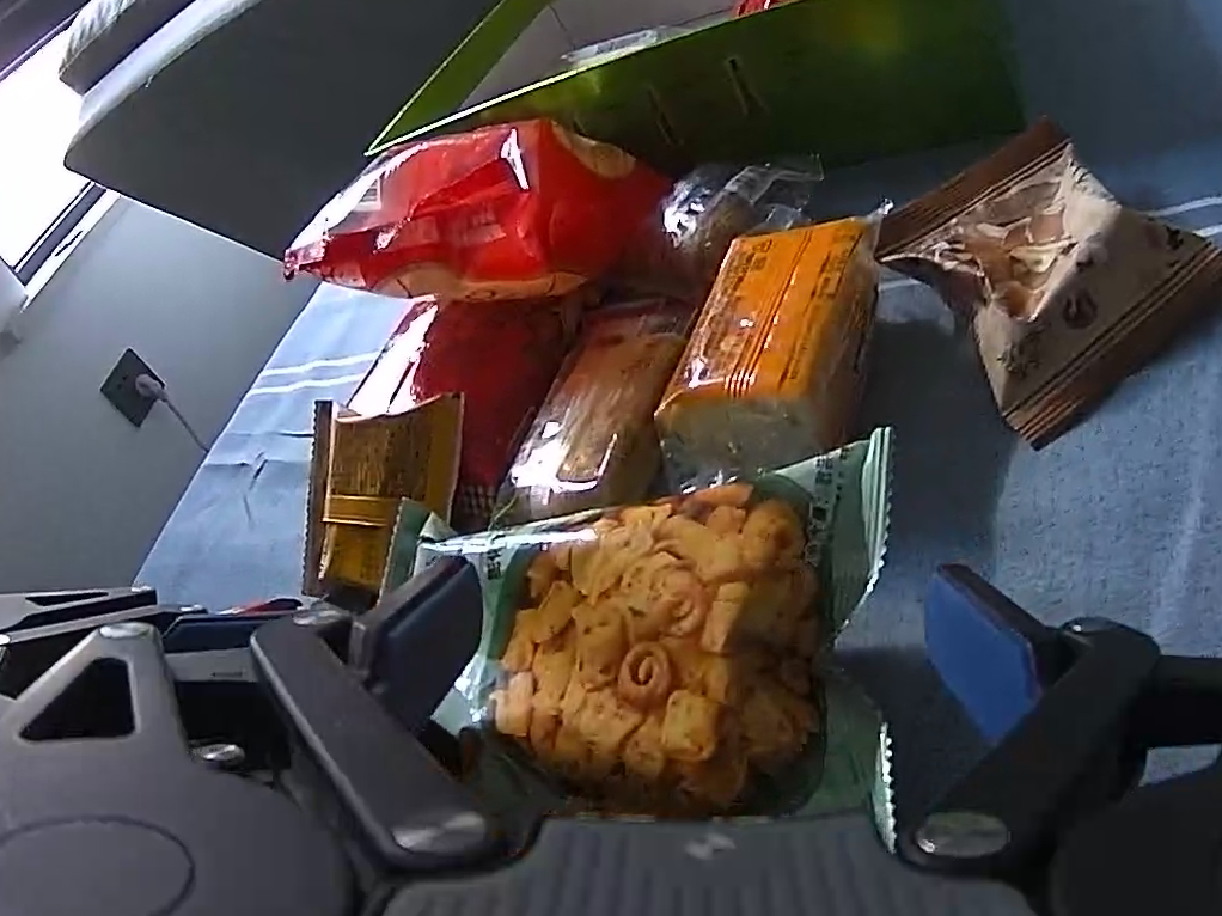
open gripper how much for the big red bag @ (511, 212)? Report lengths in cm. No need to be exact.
6 centimetres
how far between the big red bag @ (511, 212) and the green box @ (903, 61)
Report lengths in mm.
139 millimetres
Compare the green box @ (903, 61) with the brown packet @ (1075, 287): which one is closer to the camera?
The brown packet
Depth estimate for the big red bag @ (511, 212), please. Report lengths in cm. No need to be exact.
26 centimetres
